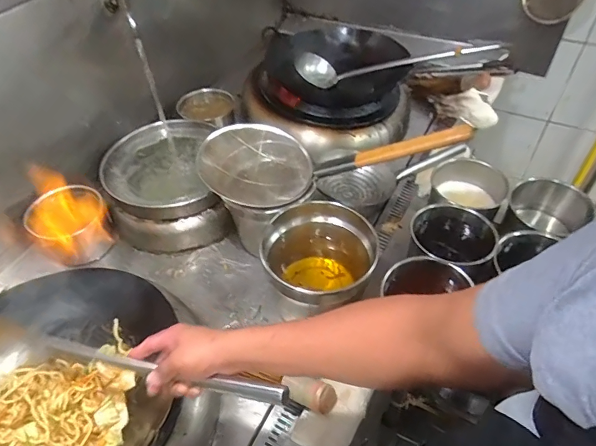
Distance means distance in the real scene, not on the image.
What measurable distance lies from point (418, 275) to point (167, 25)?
1.27 m

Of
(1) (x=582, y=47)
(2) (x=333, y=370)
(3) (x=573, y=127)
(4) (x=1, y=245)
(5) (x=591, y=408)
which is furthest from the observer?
(3) (x=573, y=127)

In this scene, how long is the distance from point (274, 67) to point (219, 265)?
0.59 meters

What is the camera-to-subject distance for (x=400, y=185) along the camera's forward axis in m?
1.22

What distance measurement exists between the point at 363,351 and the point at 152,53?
118.1cm

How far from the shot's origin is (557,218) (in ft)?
3.21

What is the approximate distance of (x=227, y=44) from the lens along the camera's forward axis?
175.6 cm

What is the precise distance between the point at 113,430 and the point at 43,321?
266 mm

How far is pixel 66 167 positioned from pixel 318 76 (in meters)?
0.79

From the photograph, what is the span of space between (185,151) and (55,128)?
307 millimetres

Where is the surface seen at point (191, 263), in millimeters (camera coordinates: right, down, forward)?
(-263, 103, 1074)

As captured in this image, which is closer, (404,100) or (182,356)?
(182,356)

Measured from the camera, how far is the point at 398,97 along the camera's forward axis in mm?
1379

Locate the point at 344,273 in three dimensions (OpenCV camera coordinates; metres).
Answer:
(0.105, 0.115, 0.971)

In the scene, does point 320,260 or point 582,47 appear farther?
point 582,47

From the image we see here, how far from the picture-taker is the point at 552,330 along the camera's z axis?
254 mm

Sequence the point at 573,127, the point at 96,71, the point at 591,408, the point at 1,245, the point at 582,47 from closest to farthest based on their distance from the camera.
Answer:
the point at 591,408
the point at 1,245
the point at 96,71
the point at 582,47
the point at 573,127

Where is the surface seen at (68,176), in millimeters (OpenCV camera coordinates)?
(-591, -119, 1132)

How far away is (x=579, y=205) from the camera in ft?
3.08

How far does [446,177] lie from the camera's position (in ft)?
3.49

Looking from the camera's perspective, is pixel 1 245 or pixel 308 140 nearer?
pixel 1 245

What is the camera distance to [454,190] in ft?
3.53

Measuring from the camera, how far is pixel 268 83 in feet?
4.19
